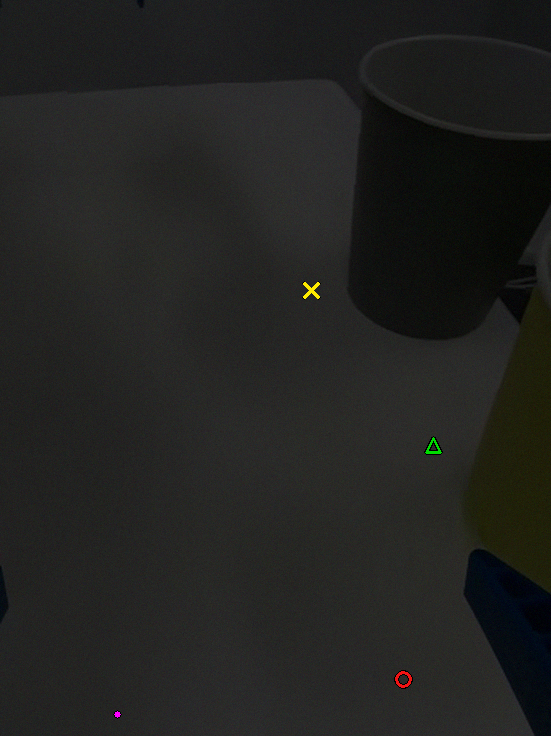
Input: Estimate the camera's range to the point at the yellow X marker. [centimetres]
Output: ~69.7cm
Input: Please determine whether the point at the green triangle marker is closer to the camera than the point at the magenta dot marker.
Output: no
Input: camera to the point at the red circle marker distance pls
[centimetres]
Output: ~41.8cm
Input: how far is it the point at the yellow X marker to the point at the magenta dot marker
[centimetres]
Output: ~46.0cm
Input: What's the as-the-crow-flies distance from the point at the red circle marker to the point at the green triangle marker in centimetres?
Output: ~20.7cm
